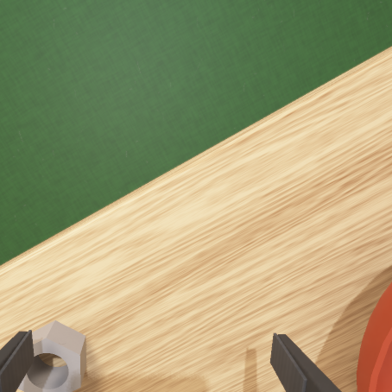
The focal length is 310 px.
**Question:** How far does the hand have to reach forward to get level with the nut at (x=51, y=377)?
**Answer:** 20 mm

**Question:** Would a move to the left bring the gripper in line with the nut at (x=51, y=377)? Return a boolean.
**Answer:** True

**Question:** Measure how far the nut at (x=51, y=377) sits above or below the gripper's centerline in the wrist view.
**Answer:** Down 32 mm

